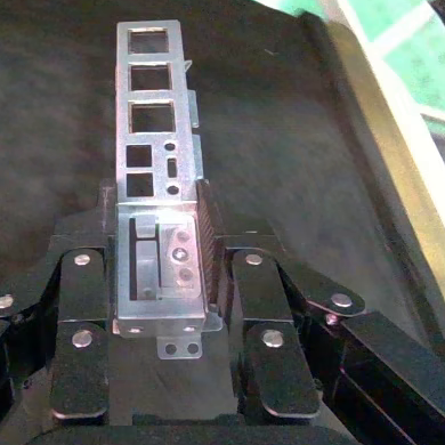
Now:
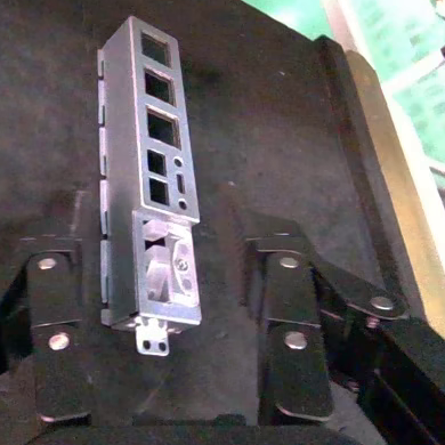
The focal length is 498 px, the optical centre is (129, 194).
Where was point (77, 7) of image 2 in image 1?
[77, 20]
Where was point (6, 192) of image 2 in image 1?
[42, 187]
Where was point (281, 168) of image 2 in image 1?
[276, 138]
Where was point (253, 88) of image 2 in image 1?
[242, 69]
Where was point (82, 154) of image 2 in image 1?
[100, 148]
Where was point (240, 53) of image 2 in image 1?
[226, 39]
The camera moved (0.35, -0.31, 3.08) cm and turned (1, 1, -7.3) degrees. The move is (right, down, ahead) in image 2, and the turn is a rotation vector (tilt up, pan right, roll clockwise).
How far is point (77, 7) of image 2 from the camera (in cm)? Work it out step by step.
Same point in image 1: (77, 20)
Lens distortion: small
Corrected for the turn = (77, 20) rotated by (-1, -1, 7.3) degrees = (90, 24)
Parallax in y = 24 - 7 = 17 px
Pixels from centre = 24 - 194 = -170 px
Depth = (focal length * move down - pixels from centre * move ahead) / parallax = (498 * (-0.31) - (-170) * 3.08) / 17 = (-154.38 - (-523.6)) / 17 = 369.22 / 17 = 21.7 cm
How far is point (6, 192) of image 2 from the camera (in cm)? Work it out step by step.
Same point in image 1: (42, 187)
Lens distortion: small
Corrected for the turn = (42, 187) rotated by (-1, -1, 7.3) degrees = (34, 184)
Parallax in x = 34 - 6 = 28 px
Pixels from centre = 34 - 129 = -95 px
Depth = (focal length * move right - pixels from centre * move ahead) / parallax = (498 * 0.35 - (-95) * 3.08) / 28 = (174.3 - (-292.6)) / 28 = 466.9 / 28 = 16.7 cm
